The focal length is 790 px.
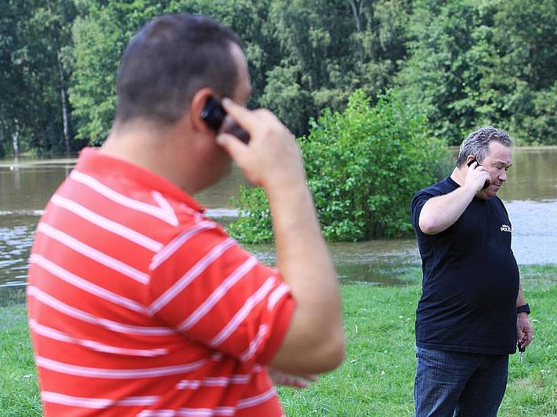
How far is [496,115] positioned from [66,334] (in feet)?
179

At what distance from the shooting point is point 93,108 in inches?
2310

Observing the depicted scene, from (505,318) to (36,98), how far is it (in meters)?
63.8

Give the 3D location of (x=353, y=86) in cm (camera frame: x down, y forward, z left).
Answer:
(-893, 5753, -550)

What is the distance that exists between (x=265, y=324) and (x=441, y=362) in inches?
108

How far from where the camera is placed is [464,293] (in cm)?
392

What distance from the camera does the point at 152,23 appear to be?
1.53 metres

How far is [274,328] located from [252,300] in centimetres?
6

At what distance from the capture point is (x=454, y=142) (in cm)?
5505

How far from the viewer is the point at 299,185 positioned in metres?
1.49

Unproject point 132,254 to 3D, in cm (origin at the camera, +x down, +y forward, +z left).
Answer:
(8, 135, 25)

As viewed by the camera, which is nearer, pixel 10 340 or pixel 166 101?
pixel 166 101

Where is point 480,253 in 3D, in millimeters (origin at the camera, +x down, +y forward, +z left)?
(223, 3931, -1011)

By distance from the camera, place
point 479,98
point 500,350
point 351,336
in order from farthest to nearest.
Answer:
point 479,98, point 351,336, point 500,350

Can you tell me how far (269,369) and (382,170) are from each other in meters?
14.6

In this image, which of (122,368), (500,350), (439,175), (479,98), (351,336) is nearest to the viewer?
(122,368)

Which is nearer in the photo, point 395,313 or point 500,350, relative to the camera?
point 500,350

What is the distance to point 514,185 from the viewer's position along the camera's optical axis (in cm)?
2607

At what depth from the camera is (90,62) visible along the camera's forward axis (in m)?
58.1

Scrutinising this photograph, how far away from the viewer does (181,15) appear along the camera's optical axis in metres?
1.52

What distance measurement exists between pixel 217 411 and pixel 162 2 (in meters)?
61.1

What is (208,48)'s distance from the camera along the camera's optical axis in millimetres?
1450

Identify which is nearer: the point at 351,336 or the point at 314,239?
the point at 314,239
